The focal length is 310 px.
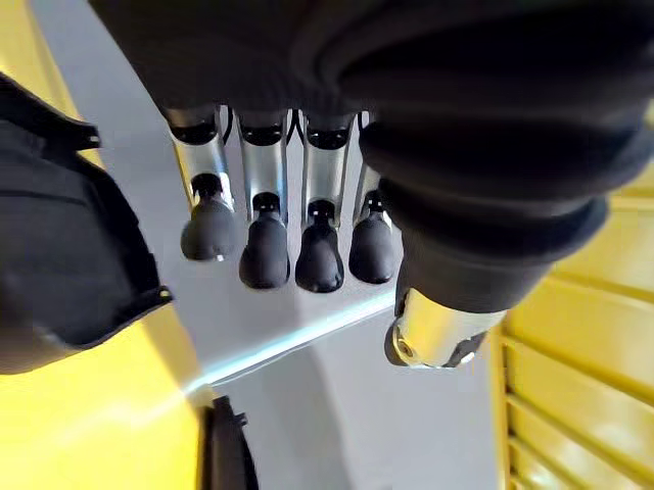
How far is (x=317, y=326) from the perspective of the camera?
36.82 inches

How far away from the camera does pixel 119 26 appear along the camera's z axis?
0.178 ft

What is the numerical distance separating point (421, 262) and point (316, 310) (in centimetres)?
82.9

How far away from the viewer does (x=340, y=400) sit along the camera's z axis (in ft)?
3.29

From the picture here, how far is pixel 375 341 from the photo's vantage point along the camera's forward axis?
101.2 centimetres

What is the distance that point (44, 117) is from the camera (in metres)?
0.20

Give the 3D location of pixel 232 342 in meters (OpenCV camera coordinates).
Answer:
(-0.273, 0.235, 0.829)

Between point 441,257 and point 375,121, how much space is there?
59 mm

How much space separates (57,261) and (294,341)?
0.79 m

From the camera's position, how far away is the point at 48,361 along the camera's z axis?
13.7cm

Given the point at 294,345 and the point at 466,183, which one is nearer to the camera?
the point at 466,183

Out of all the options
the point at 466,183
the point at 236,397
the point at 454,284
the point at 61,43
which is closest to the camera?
the point at 466,183

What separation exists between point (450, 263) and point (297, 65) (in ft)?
0.26

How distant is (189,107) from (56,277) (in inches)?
5.86

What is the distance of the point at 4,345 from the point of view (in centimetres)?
12.0

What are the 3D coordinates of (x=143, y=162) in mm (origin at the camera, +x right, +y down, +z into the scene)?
(-402, -195, 653)

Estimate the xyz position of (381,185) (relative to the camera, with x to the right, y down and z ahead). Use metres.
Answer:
(0.013, -0.020, 0.086)

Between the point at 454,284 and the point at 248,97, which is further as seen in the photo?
the point at 454,284

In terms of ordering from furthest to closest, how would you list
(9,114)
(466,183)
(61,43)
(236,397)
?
(236,397) > (61,43) > (9,114) > (466,183)

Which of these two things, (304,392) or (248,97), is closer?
(248,97)

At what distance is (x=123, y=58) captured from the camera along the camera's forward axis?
1.977ft

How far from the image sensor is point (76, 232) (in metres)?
0.19
